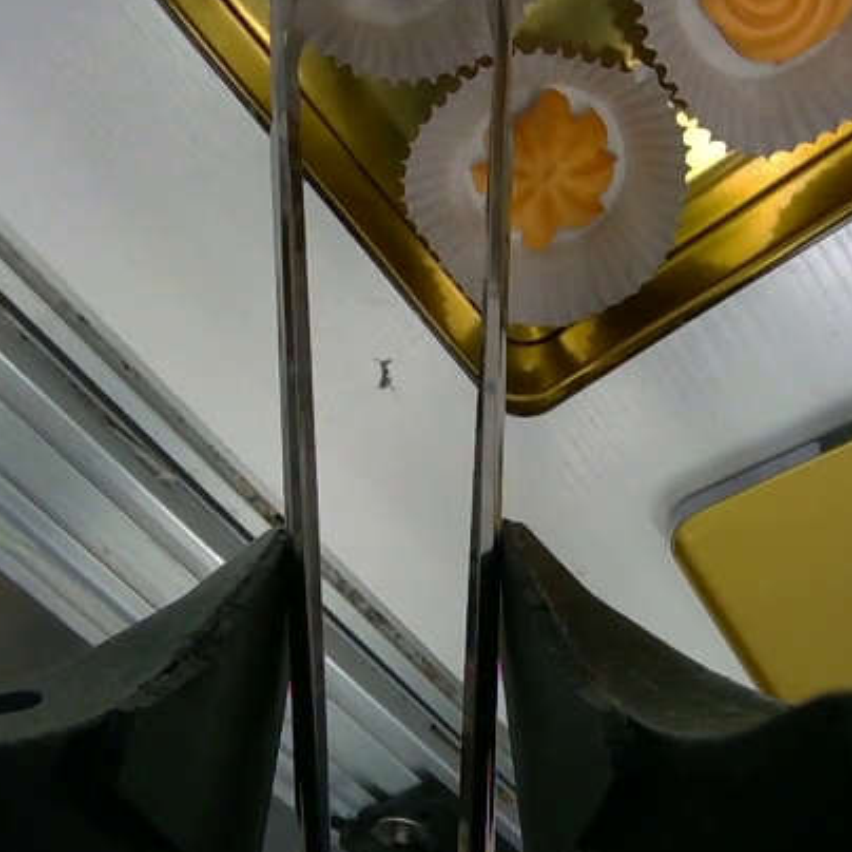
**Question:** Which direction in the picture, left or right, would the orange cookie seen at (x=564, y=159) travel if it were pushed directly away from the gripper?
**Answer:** Right

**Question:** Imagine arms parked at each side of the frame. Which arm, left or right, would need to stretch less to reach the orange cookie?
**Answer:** Right

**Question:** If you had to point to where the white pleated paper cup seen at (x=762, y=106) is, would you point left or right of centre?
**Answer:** Right

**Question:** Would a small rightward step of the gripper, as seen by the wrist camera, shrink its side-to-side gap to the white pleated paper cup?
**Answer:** Yes

